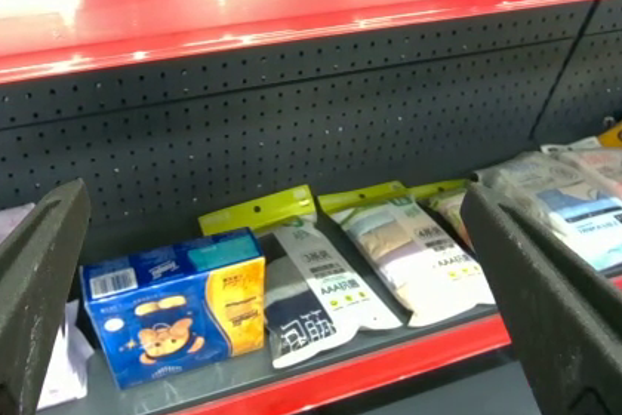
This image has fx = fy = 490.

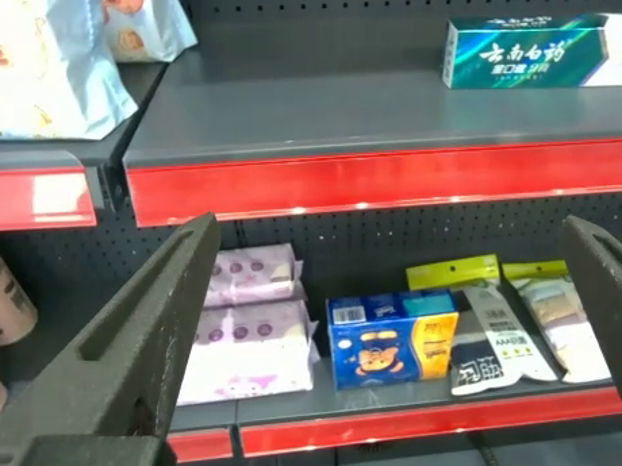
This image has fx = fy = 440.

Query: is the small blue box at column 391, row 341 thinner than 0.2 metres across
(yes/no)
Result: yes
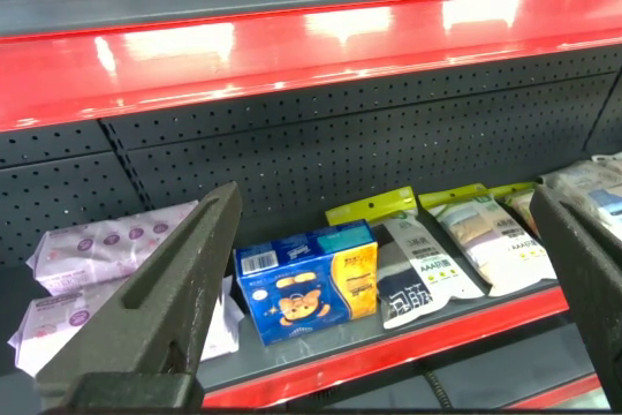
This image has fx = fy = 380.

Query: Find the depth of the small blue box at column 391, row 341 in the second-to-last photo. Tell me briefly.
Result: Close to 0.565 metres.
